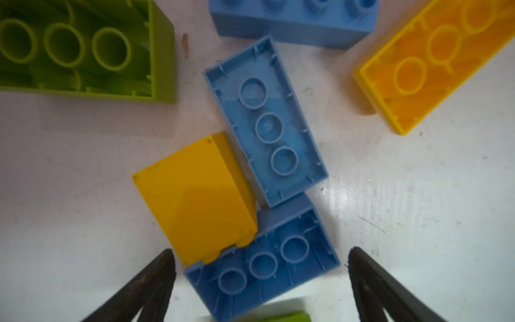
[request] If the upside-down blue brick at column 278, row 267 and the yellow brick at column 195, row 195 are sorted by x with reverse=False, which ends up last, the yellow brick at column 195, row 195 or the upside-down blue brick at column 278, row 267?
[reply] the upside-down blue brick
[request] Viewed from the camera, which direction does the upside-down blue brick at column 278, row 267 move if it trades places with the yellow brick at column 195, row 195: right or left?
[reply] left
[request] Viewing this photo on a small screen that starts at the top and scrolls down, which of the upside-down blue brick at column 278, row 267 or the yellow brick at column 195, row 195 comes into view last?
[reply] the upside-down blue brick
